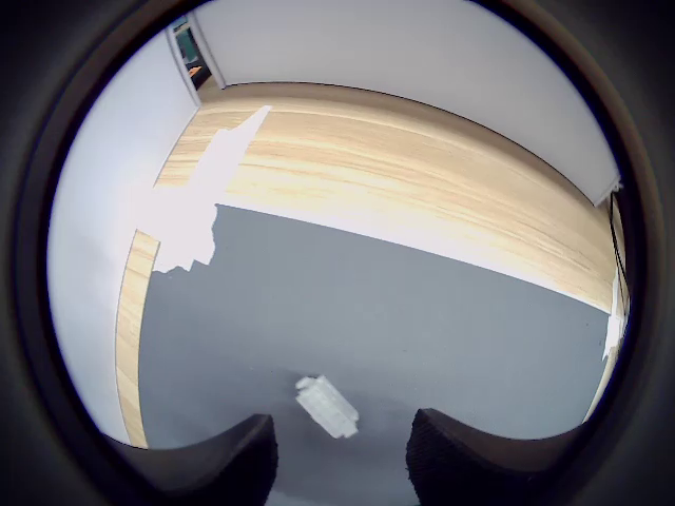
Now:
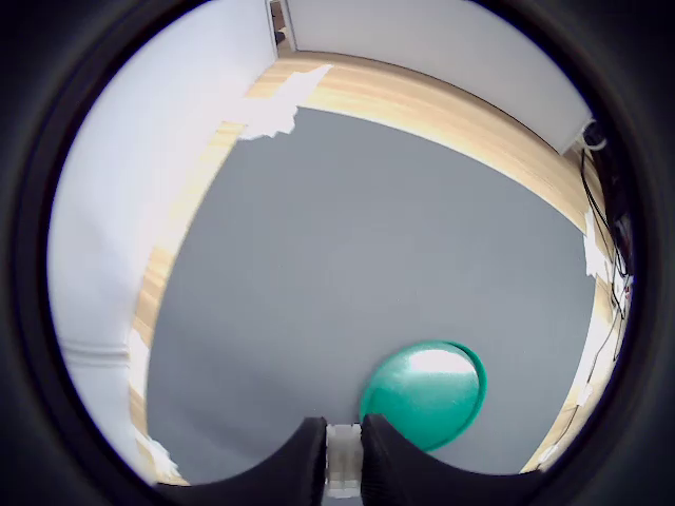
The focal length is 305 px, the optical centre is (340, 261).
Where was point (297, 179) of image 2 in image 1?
[230, 351]
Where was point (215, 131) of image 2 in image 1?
[131, 248]
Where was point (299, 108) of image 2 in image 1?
[220, 208]
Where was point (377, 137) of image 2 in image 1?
[343, 262]
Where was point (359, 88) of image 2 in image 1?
[311, 149]
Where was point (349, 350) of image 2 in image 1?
out of view
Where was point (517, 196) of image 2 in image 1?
[551, 311]
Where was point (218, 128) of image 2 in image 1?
[134, 242]
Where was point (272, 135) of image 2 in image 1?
[188, 267]
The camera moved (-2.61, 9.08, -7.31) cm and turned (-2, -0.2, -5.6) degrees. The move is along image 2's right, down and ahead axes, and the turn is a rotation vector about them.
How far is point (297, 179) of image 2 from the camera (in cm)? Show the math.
In image 1: (230, 351)
Lens distortion: too large to triangulate
Depth by eye ≈ 20.3 cm
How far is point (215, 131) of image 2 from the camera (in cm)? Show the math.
In image 1: (131, 248)
Lens distortion: too large to triangulate
Depth by eye ≈ 22.0 cm
